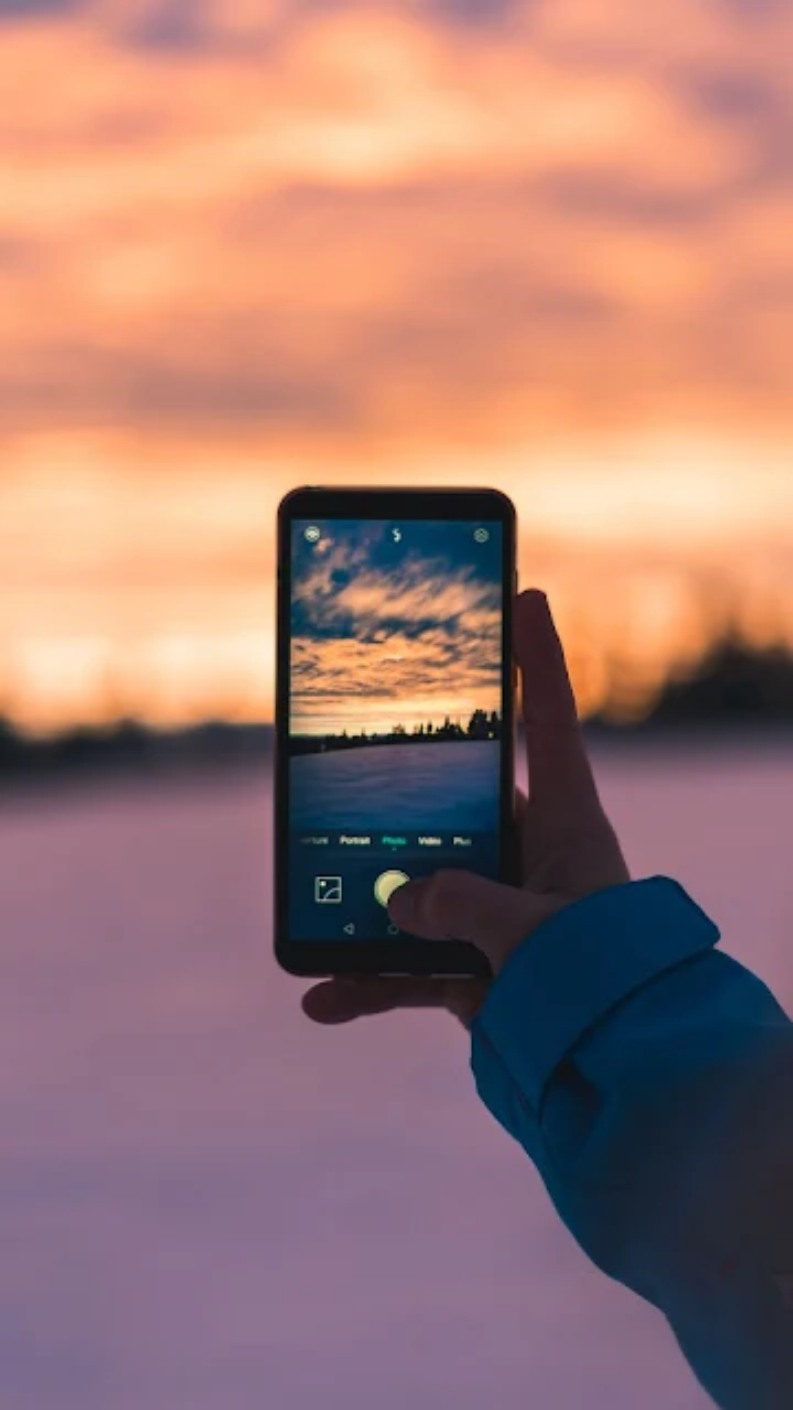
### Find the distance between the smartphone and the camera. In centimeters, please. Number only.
76.5

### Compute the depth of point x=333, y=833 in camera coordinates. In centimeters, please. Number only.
76.7

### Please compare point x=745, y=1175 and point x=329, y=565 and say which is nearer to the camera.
point x=745, y=1175

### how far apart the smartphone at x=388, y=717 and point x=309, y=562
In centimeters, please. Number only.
5.4

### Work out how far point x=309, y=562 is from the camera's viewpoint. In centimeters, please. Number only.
76.8

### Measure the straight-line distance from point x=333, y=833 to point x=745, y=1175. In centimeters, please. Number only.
26.7

